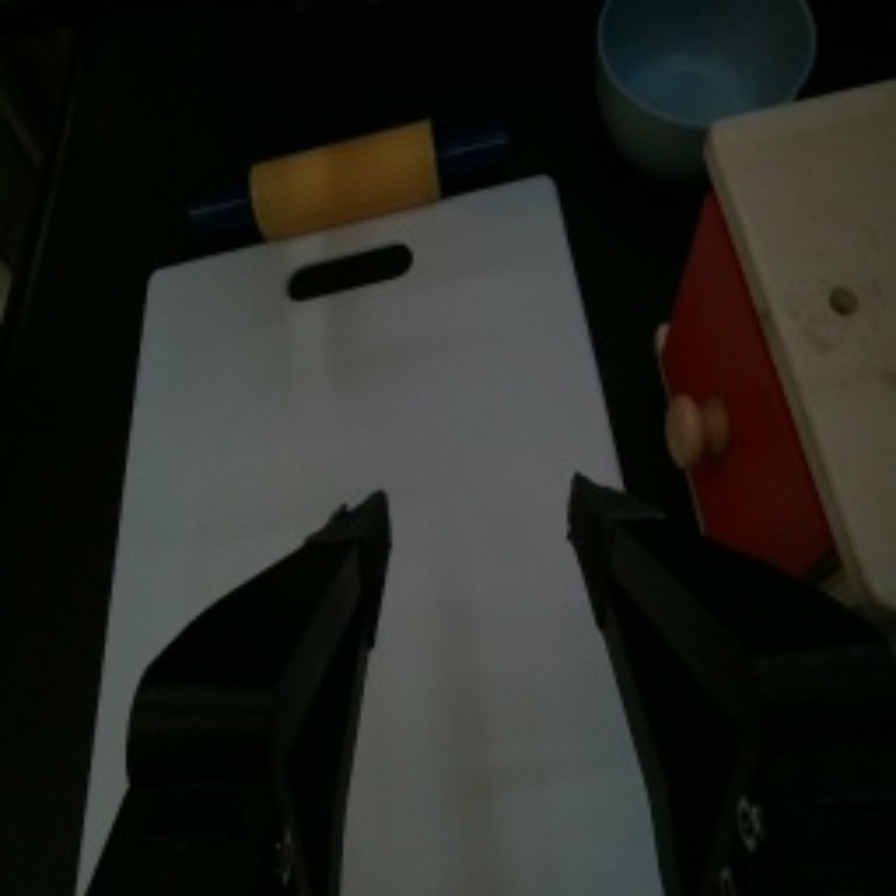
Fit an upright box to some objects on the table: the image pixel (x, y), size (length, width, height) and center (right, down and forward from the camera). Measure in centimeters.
yellow rolling pin: [421, 162], [18.9, 5.2, 3.7], [-6.2, -12.0, 33.7] cm

